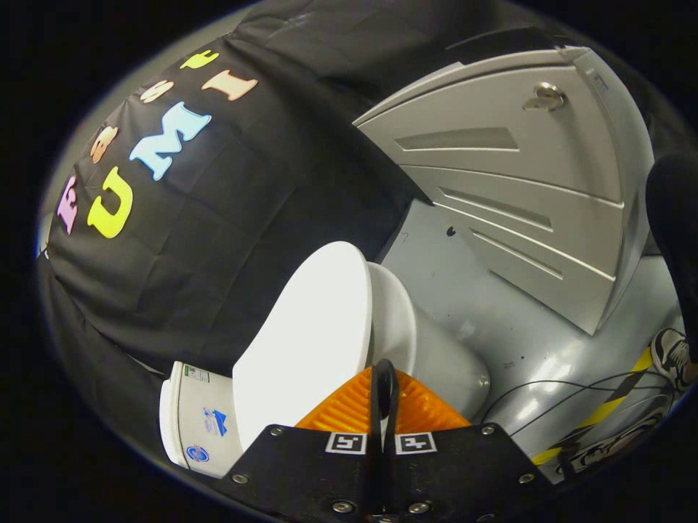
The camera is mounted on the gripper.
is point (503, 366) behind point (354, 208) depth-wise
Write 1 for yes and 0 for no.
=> 0
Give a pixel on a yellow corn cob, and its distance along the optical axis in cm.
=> There isn't a yellow corn cob in this view.
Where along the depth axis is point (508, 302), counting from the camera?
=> 49.0 cm
